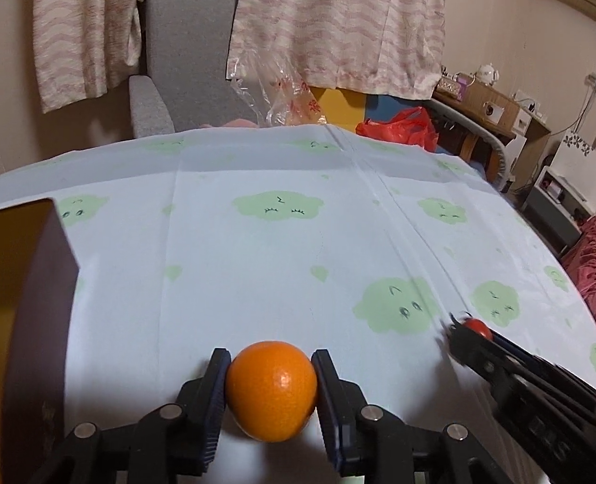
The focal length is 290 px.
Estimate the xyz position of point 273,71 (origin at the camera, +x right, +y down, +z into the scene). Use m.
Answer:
(-0.044, -0.378, 0.556)

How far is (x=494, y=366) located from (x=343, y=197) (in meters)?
0.191

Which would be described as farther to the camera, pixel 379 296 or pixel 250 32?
pixel 250 32

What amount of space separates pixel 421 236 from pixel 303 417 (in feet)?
0.662

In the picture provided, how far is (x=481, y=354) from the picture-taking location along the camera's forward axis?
11.9 centimetres

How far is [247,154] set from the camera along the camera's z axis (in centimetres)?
29.3

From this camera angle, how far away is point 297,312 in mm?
161

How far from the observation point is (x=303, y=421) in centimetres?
8.7

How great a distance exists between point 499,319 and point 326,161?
23.1 centimetres

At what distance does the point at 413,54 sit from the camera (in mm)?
966

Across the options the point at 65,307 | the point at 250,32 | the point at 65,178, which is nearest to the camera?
the point at 65,307

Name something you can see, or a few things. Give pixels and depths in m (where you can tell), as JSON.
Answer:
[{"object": "grey chair", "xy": [186, 55], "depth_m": 0.660}, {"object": "tomato", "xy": [478, 328], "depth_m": 0.147}, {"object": "clear plastic bag", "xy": [277, 92]}, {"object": "red bag", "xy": [401, 127], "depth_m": 0.753}, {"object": "cloud-print tablecloth", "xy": [271, 252], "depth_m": 0.192}]

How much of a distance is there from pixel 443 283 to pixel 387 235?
61 mm

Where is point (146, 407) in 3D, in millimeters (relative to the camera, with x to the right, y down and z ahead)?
(-68, 74, 103)

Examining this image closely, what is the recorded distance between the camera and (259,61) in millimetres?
553

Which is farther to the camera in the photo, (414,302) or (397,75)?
(397,75)

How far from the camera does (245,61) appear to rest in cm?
54.5

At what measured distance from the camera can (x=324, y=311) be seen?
16.4 cm
